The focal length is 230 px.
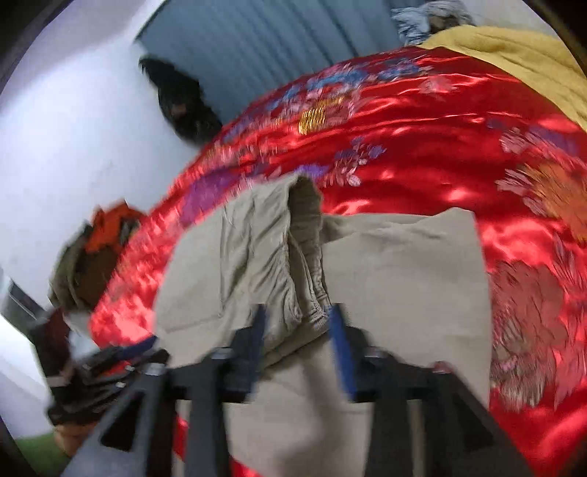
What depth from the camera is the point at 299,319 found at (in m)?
0.13

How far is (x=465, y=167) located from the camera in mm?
168

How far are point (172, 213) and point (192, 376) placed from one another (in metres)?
0.57

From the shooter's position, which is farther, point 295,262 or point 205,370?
point 295,262

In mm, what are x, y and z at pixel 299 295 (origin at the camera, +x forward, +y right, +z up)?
(145, 2, -28)

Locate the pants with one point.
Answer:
(403, 275)

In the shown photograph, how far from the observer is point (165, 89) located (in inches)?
62.42

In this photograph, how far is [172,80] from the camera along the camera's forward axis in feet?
5.14

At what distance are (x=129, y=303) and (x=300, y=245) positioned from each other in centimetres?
42.9

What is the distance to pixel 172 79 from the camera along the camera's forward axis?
1.57 m

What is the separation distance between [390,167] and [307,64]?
2.24 m

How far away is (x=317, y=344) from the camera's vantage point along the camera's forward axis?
0.14 meters

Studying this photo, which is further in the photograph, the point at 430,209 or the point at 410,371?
the point at 430,209

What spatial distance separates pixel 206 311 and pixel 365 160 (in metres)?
0.24

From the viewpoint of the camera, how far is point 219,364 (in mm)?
69

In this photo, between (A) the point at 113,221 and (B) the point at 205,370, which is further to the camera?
(A) the point at 113,221

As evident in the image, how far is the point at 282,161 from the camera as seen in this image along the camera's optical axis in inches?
14.11

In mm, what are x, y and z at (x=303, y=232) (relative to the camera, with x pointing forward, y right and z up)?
(172, 5, 15)
